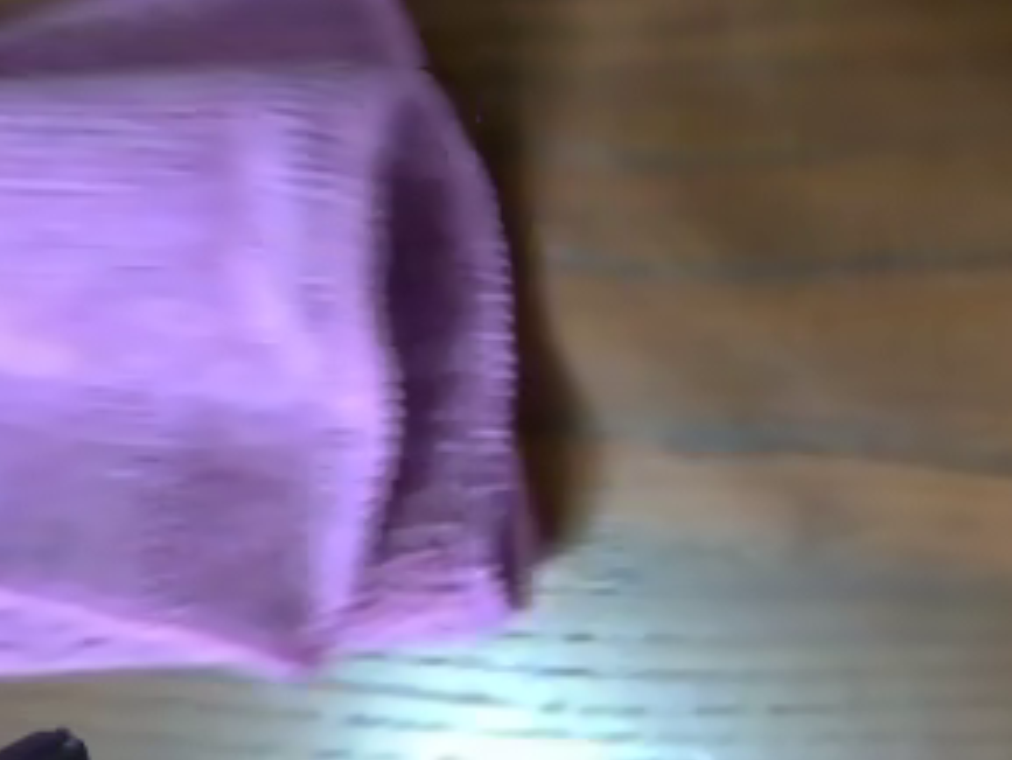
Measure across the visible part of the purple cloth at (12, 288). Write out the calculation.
Physical size ≈ 10.4 cm
Endpoints: (2, 25), (27, 672)
Apparent size = sqrt((27 - 2)^2 + (672 - 25)^2) = 647 px
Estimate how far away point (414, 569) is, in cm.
15.5
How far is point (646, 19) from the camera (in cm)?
16.2
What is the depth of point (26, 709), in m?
0.206
